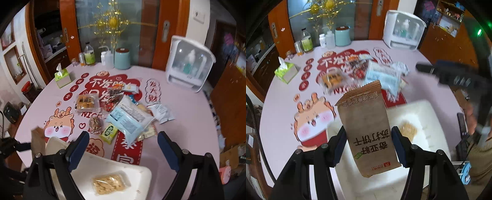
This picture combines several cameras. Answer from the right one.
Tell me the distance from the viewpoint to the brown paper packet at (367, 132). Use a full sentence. The estimated depth of the brown paper packet at (367, 132) from the camera is 4.4 in.
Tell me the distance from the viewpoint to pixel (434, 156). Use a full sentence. The estimated depth of pixel (434, 156) from the camera is 2.4 in.
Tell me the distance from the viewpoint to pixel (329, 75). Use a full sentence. The estimated depth of pixel (329, 75) from the camera is 13.2 in.
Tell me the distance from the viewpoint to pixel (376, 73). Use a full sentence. The estimated depth of pixel (376, 73) from the camera is 13.9 in.
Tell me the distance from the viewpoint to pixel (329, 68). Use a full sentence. The estimated depth of pixel (329, 68) from the camera is 16.4 in.
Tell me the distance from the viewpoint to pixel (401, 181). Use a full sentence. The estimated depth of pixel (401, 181) from the camera is 8.3 in.
